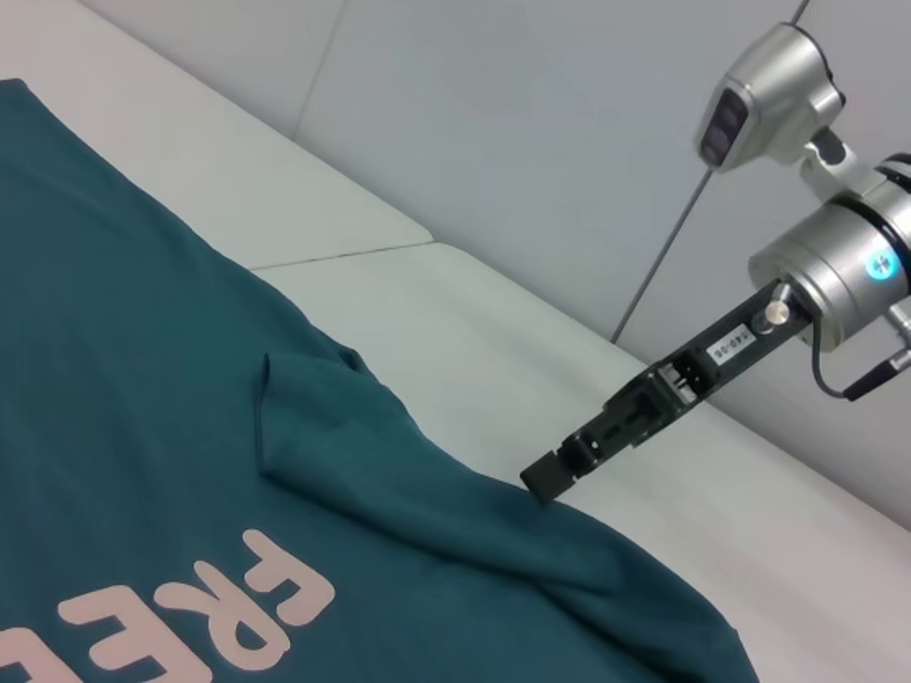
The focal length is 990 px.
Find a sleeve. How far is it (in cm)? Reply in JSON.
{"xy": [341, 442], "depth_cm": 51.2}
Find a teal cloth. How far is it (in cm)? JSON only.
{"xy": [101, 406], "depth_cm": 45.6}
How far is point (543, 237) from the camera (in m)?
0.89
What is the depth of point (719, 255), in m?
0.81
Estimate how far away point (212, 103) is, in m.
1.00
